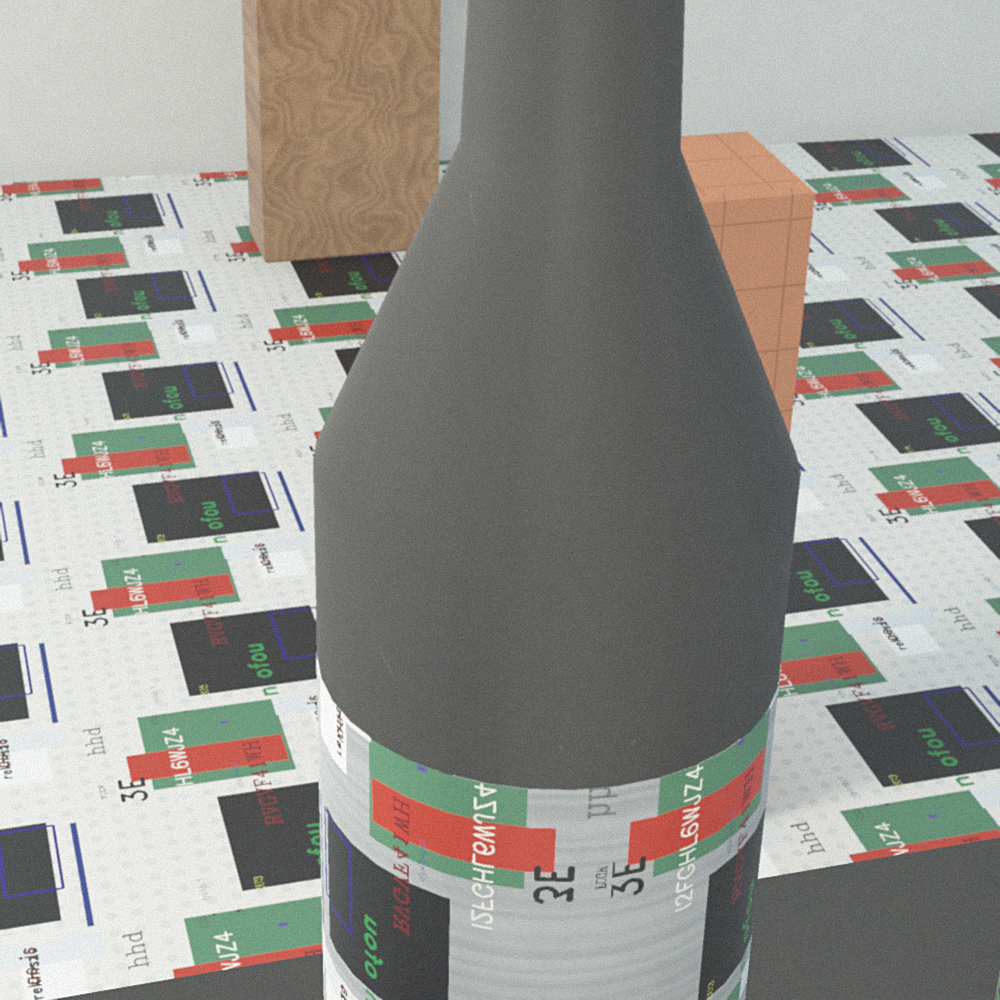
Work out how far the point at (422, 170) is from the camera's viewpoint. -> Estimated at 2.90 m.
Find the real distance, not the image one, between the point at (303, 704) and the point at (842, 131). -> Best guess: 1.75 m.
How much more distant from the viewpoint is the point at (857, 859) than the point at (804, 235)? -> It's 0.24 m farther away.
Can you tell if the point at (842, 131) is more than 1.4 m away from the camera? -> yes
